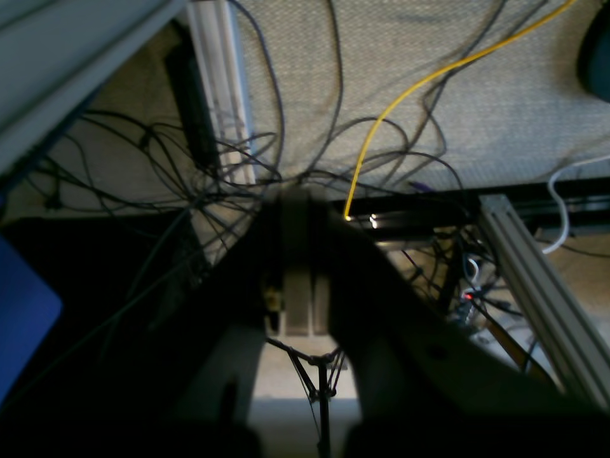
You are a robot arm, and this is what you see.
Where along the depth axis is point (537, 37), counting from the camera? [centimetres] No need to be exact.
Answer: 57
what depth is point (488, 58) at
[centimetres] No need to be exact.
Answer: 59
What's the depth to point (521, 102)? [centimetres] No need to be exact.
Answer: 65
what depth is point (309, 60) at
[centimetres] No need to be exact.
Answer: 59
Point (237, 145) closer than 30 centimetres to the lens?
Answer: no
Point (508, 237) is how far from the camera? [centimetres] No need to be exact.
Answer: 67
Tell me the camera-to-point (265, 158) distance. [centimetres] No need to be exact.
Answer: 72
